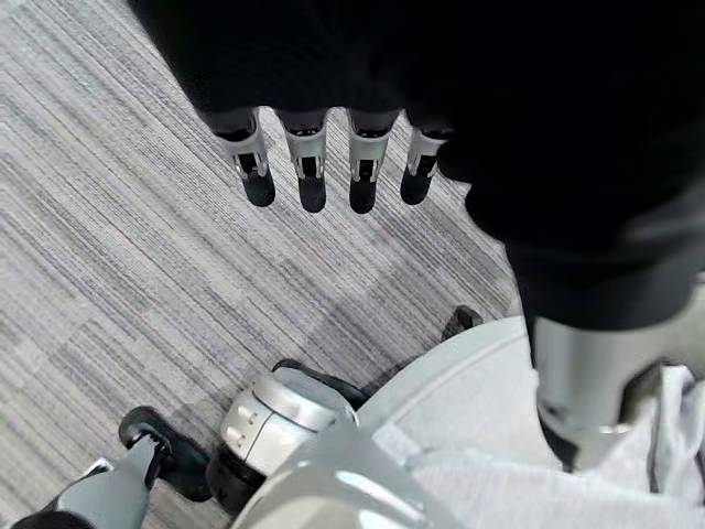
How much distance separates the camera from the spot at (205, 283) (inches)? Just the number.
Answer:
22.0
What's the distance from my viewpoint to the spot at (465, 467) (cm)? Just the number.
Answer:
23.0
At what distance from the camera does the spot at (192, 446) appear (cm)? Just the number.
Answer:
53.7
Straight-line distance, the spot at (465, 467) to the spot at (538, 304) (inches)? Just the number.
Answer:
8.3
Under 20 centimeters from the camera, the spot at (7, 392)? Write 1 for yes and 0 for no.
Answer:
0
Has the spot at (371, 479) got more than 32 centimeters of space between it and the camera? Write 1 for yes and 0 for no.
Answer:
0
